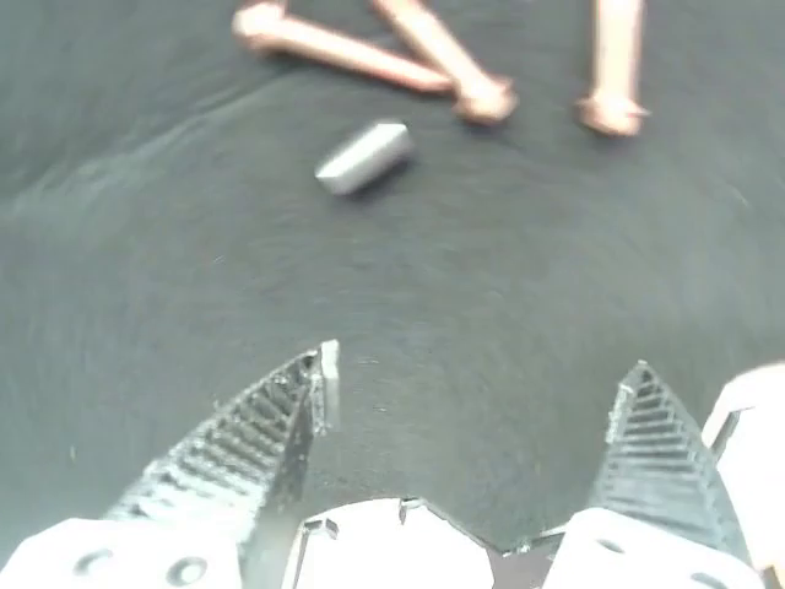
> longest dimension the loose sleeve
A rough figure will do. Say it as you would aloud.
forty-one millimetres
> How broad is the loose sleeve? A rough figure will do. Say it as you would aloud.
eighteen millimetres
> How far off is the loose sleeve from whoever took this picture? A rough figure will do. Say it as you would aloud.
two hundred twenty-six millimetres
